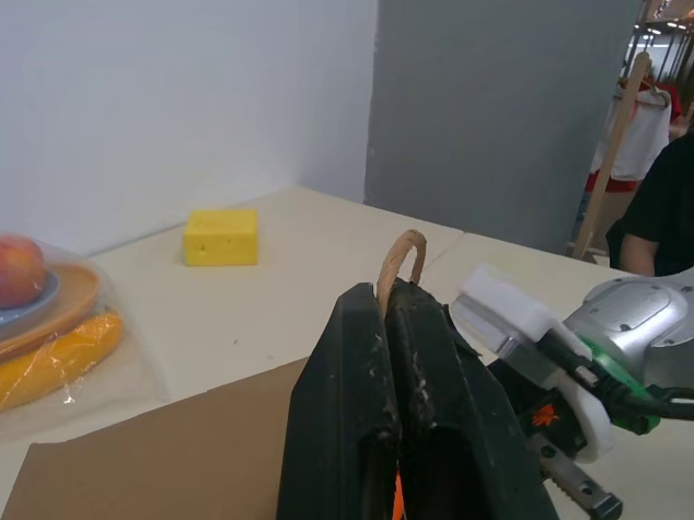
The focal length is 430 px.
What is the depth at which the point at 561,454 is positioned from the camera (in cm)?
19.0

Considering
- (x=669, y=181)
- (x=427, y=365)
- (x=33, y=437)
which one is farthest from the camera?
(x=669, y=181)

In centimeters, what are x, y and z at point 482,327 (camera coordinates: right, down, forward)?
(5.7, 2.9, 18.3)

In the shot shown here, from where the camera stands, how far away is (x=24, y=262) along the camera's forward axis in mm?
407

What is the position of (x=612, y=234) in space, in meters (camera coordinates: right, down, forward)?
(0.587, -0.056, 0.948)

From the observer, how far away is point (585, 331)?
22.9cm

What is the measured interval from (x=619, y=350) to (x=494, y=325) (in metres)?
0.084

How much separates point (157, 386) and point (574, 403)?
1.053ft

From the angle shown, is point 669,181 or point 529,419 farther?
point 669,181

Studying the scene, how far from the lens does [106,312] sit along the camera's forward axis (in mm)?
421

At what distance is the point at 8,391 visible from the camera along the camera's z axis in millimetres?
327

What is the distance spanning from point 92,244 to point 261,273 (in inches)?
9.65

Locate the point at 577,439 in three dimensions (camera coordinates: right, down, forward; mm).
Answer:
(105, 82, 194)

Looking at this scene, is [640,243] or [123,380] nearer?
[123,380]

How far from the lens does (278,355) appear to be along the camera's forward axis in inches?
16.41

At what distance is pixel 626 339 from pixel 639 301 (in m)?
0.030

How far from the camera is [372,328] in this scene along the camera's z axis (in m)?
0.072

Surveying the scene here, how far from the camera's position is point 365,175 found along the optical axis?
3.748 ft

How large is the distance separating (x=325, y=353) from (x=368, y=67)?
105.3 cm

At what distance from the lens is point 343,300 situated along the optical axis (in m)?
0.081

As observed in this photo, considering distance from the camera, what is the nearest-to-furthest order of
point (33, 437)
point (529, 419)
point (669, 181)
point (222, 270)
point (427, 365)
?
point (427, 365)
point (529, 419)
point (33, 437)
point (222, 270)
point (669, 181)

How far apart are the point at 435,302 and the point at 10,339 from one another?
38.9 cm
